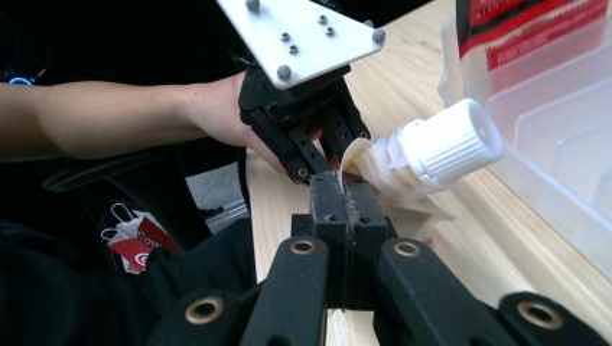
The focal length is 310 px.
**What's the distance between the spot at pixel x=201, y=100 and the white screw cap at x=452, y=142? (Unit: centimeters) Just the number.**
22.9

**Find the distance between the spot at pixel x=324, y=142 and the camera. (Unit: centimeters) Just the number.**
24.0

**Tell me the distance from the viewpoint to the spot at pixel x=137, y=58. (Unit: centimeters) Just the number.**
102.1

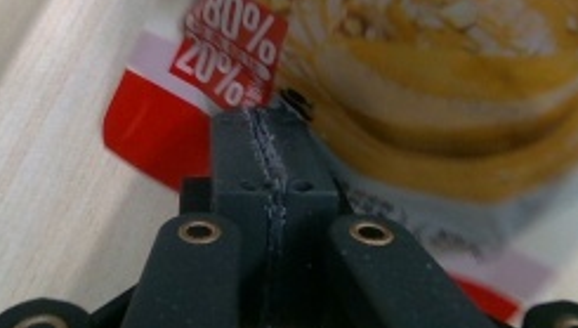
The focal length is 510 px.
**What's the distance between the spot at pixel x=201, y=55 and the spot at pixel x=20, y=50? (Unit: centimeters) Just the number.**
4.7

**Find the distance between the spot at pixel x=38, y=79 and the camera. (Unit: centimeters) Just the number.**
11.5

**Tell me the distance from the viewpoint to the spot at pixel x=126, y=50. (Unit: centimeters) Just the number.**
12.3

